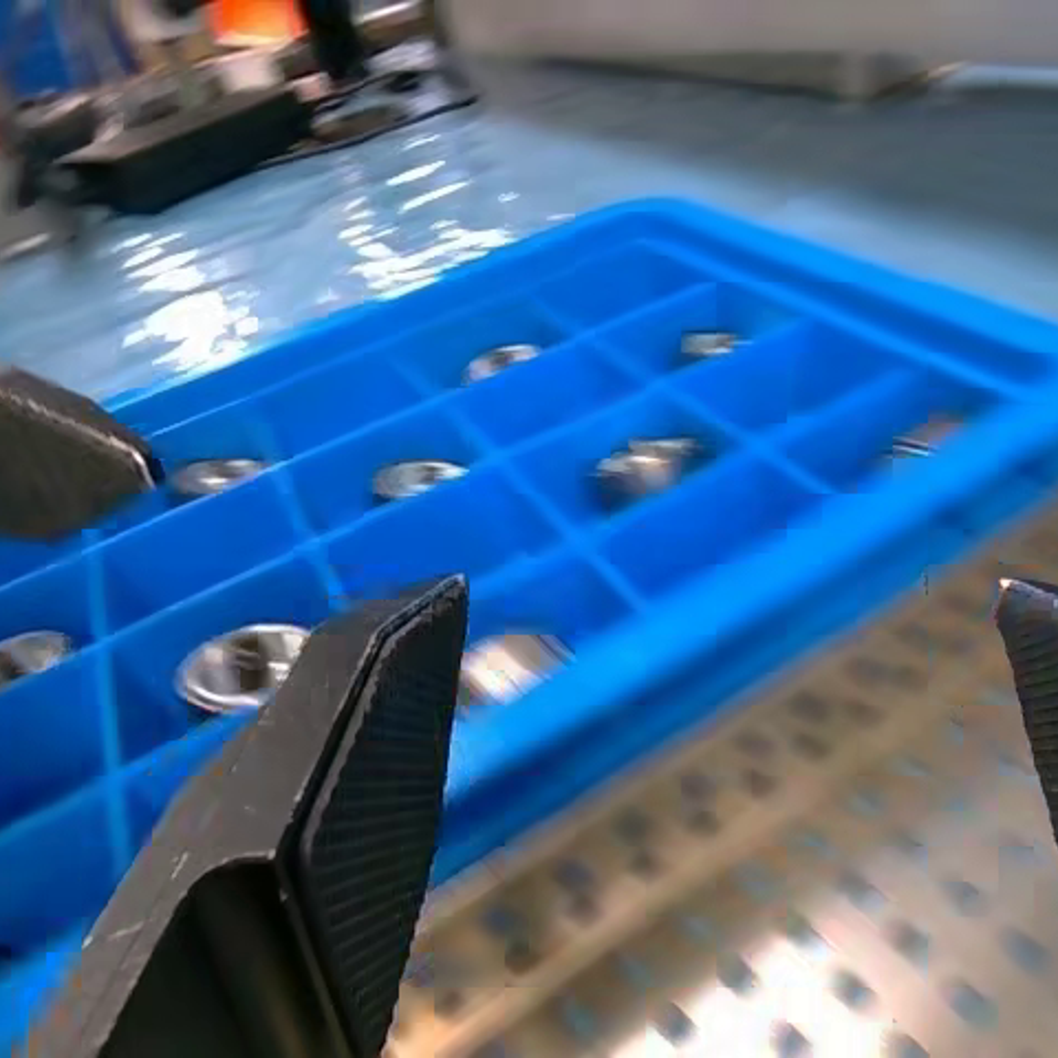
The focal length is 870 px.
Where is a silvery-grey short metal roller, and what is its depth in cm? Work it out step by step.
Location: (36, 461)
Edges: (51, 384), (51, 538)
Span in the image = 538 - 384 = 154 px
True span: about 2.4 cm
Depth = focal length * true span / span in the image = 870 * 2.4 / 154 = 13.6 cm
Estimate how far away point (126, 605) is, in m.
0.242
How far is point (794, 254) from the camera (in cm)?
27.8
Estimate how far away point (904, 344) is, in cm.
23.9
